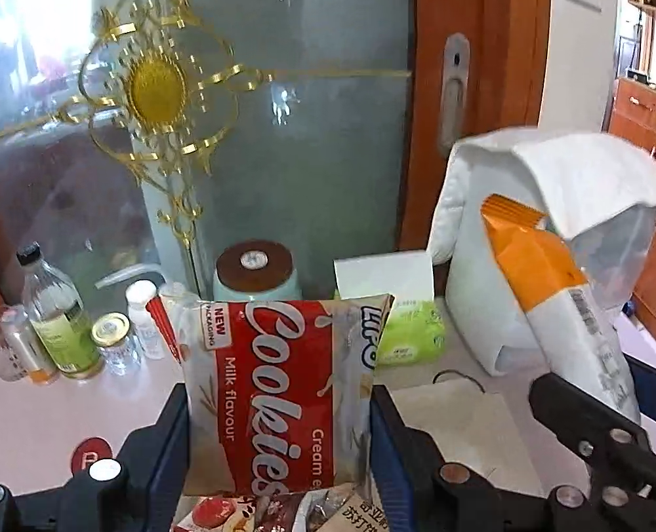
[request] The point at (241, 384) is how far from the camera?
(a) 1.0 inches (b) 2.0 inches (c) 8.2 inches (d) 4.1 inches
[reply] d
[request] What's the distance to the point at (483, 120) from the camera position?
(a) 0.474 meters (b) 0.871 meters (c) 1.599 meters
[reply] a
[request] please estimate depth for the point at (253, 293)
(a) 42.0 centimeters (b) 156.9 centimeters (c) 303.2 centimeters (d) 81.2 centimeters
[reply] a
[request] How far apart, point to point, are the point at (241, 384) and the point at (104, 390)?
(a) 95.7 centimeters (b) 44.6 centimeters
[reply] b
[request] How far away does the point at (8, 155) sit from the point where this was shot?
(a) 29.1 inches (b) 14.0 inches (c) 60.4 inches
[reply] b
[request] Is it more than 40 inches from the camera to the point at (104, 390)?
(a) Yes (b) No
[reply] b
